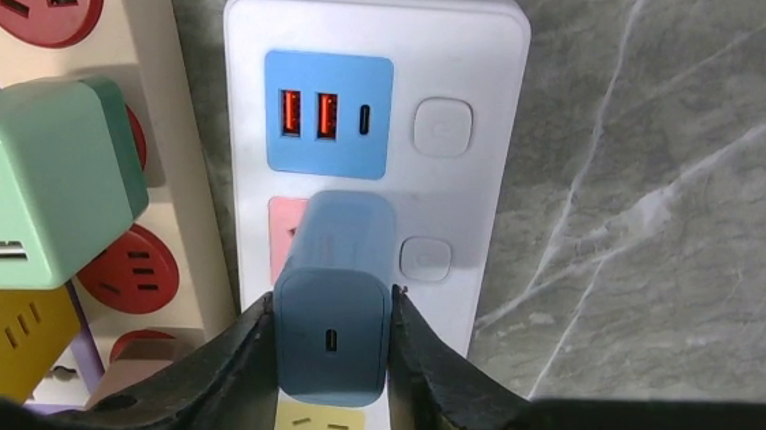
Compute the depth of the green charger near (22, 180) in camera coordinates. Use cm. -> About 10.8 cm
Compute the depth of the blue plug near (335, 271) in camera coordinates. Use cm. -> About 11.9 cm
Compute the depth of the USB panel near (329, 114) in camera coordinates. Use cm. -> About 14.6 cm
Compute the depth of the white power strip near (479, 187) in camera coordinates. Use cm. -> About 14.9 cm
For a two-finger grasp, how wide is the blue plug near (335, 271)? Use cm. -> About 2.7 cm
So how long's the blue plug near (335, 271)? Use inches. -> About 2.2 in
